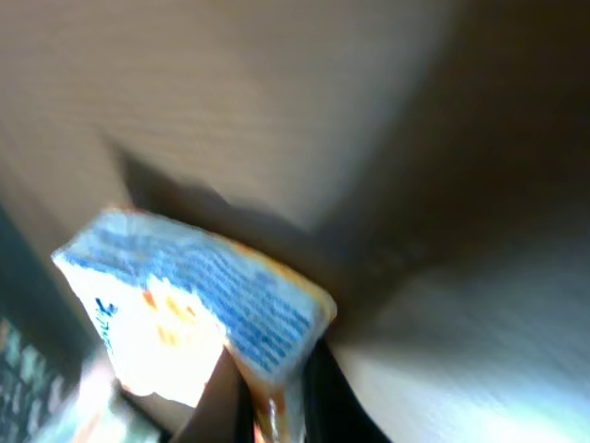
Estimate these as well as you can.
viewer distance to pixel (540, 158): 4.4 cm
range to pixel (65, 67): 8.8 cm
deeper of pixel (103, 147) and pixel (15, 378): pixel (15, 378)
less depth (pixel (49, 346) vs pixel (416, 379)): pixel (416, 379)
